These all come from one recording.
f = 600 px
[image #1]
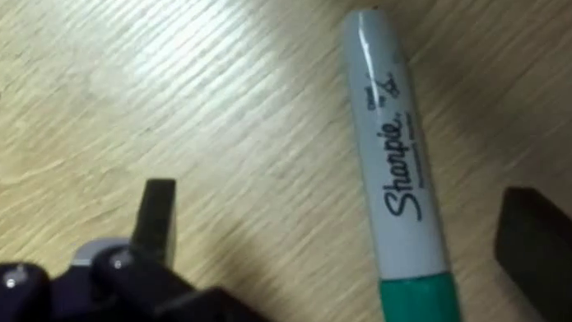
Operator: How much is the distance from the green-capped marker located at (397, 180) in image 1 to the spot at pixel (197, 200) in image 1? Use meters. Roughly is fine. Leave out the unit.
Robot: 0.07
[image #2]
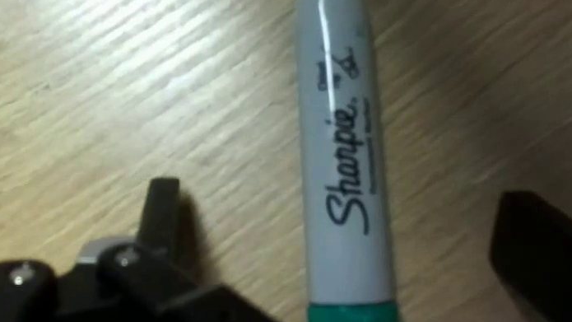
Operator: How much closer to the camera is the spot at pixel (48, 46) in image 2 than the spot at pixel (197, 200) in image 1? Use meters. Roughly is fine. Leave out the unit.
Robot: 0.04
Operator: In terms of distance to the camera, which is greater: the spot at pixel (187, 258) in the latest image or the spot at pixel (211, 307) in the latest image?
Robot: spot at pixel (187, 258) in the latest image
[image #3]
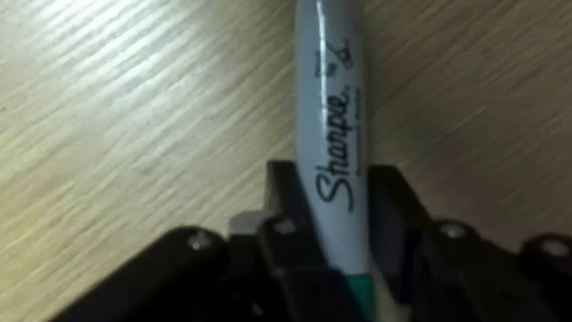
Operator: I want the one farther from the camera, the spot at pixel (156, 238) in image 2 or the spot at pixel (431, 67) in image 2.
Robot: spot at pixel (431, 67) in image 2
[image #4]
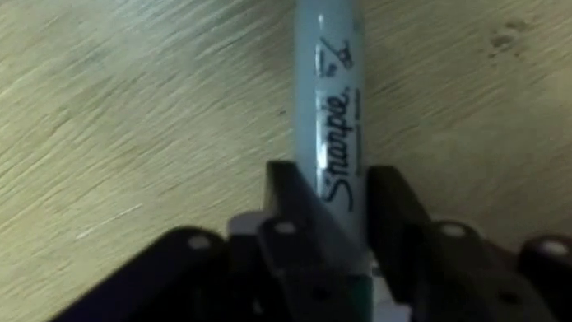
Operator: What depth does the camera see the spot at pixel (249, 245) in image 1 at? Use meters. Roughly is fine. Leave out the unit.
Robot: 0.21
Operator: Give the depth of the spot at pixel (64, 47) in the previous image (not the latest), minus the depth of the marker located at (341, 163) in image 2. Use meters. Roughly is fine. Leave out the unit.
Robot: 0.03
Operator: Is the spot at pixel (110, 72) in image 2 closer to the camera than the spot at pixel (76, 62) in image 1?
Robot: Yes
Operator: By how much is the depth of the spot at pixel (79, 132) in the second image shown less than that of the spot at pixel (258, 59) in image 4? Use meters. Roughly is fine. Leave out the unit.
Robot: 0.14
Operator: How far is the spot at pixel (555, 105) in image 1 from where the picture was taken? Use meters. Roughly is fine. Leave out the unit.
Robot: 0.21
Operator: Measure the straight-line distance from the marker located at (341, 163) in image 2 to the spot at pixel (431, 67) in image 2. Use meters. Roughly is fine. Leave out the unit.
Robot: 0.04
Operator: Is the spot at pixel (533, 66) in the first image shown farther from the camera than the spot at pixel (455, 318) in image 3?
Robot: Yes
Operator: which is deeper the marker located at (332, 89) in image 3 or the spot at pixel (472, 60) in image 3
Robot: spot at pixel (472, 60) in image 3
